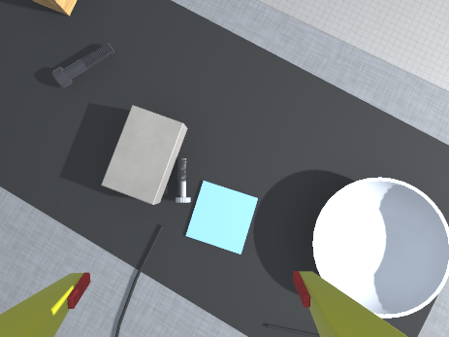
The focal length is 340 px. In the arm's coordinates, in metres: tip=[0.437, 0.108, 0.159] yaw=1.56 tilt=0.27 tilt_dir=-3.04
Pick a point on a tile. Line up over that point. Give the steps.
Tile: pixel (221, 217)
Going straight down, the gripper lands at: (208, 223)
Offset right in the picture ~ 0.013 m
Offset up in the picture ~ 0.007 m
Picture right, in the arm's axes = (cos(yaw), sin(yaw)) = (cos(1.56), sin(1.56)) = (0.011, 1.000)
Picture up, in the arm's axes = (-sin(yaw), cos(yaw)) = (-1.000, 0.011)
Move = offset right * picture right + offset up * picture up = 0.013 * (0.011, 1.000) + 0.007 * (-1.000, 0.011) = (-0.007, 0.013) m
New position = tip + move = (0.437, 0.108) + (-0.007, 0.013) = (0.430, 0.121) m
Length of the move = sqrt((-0.007)**2 + 0.013**2) = 0.015 m
Already lined up (within 0.02 m)? 0.015 < 0.02, so yes
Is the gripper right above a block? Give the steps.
Block: pixel (144, 155)
Going straight down, the gripper lands at: (208, 223)
Offset right in the picture ~ -0.056 m
Offset up in the picture ~ 0.064 m
Picture right, in the arm's axes = (cos(yaw), sin(yaw)) = (cos(1.56), sin(1.56)) = (0.011, 1.000)
Picture up, in the arm's axes = (-sin(yaw), cos(yaw)) = (-1.000, 0.011)
Move = offset right * picture right + offset up * picture up = -0.056 * (0.011, 1.000) + 0.064 * (-1.000, 0.011) = (-0.065, -0.055) m
New position = tip + move = (0.437, 0.108) + (-0.065, -0.055) = (0.372, 0.053) m
Length of the move = sqrt((-0.065)**2 + (-0.055)**2) = 0.085 m
Lined up (within 0.02 m)? 0.085 >= 0.02, so no
